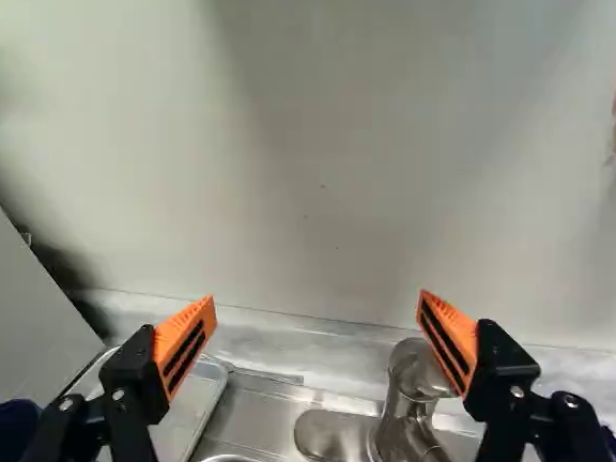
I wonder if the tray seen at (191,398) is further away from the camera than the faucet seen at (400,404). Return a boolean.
True
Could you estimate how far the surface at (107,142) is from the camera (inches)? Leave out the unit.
11.9
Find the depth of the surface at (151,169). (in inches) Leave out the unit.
12.1
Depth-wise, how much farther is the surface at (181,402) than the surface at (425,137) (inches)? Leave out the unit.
5.8
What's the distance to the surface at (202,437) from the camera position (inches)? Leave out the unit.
13.1
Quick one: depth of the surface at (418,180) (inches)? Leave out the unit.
9.6
